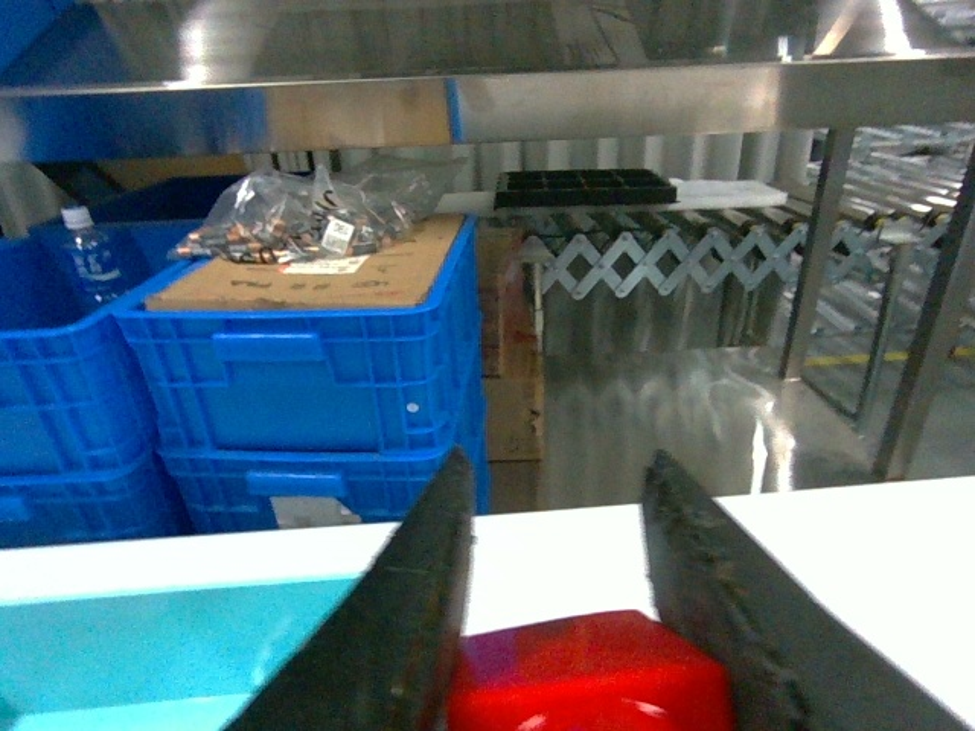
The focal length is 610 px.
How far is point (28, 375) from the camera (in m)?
0.56
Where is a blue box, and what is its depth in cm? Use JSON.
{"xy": [151, 646], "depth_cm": 40.9}
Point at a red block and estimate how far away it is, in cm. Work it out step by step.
Location: (587, 670)
Endpoints: (457, 670), (724, 670)
Size in pixels = 724 − 457 = 267 px
Physical size ≈ 3.0 cm
Distance from the camera = focal length × physical size / size in pixels = 610 × 3.0 / 267 = 6.9 cm
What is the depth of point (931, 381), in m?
0.98
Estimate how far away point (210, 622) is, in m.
0.40
